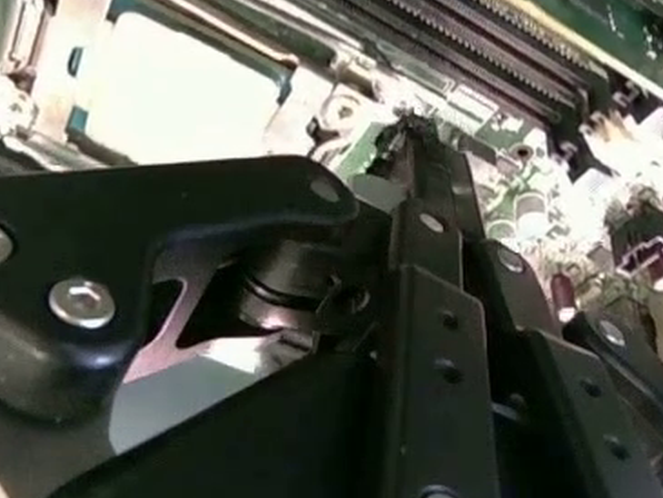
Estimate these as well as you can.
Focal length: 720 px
Give a pixel on the cpu, and its distance along the optical axis in centimeters. (Use "unknown" if it's out of view.)
Answer:
(162, 88), 16.8 cm
In this picture, how far from the camera is pixel (534, 139)?
Answer:
About 17.4 cm.
